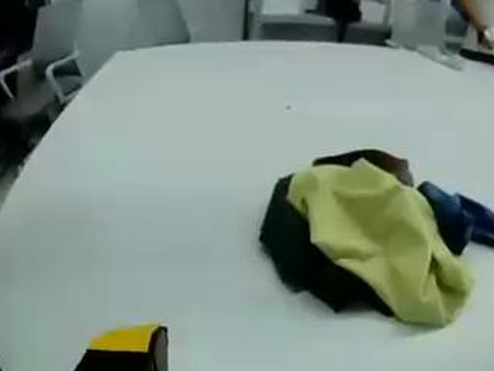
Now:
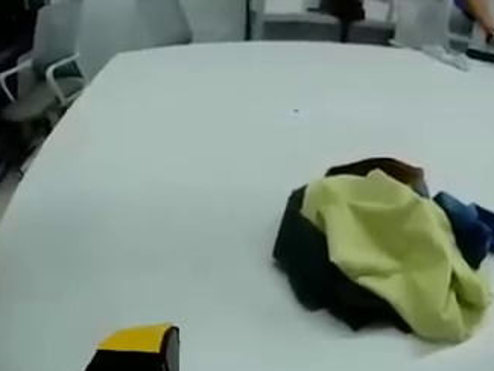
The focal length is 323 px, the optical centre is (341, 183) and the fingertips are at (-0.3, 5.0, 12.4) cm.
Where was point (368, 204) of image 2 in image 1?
[351, 191]
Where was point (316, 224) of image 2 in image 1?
[300, 210]
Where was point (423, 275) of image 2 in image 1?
[402, 259]
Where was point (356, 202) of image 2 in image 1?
[340, 189]
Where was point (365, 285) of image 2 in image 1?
[345, 267]
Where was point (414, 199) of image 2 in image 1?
[395, 187]
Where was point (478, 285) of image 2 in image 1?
[458, 270]
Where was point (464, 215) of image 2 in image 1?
[447, 204]
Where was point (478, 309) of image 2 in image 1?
[458, 294]
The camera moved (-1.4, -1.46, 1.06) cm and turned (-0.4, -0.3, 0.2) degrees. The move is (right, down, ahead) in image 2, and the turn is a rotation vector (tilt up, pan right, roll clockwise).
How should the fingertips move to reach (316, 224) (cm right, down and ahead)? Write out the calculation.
Same point in image 1: (300, 210)
Lens distortion: small
Corrected for the turn = (300, 210) rotated by (0.4, 0.3, -0.2) degrees = (302, 208)
Shift in y = 208 - 224 = -16 px
Pixels from centre = 208 - 183 = 25 px
Depth = (focal length × move down - pixels from centre × move ahead) / shift = (323 × (-1.46) - 25 × 1.06) / (-16) = (-471.58 - 26.5) / (-16) = -498.08 / (-16) = 31.1 cm
Right of the camera = (x - centre x) × depth / focal length = (316 - 341) × 31.1 / 323 = -2.4 cm
Down from the camera = (y - centre y) × depth / focal length = (224 - 183) × 31.1 / 323 = 3.9 cm
Offset = (right, down, depth) - fingertips = (-2.4, 3.9, 31.1) - (-0.3, 5.0, 12.4) = (-2.1, -1.1, 18.7) cm
Between the fingers? no
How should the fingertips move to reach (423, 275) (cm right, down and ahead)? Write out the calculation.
Same point in image 1: (402, 259)
Lens distortion: too large to triangulate
Estimated depth ≈ 26.9 cm
Right of the camera ≈ 7.2 cm
Down from the camera ≈ 8.1 cm
Offset = (right, down, depth) - fingertips = (7.2, 8.1, 26.9) - (-0.3, 5.0, 12.4) = (7.5, 3.1, 14.5) cm
Between the fingers? no
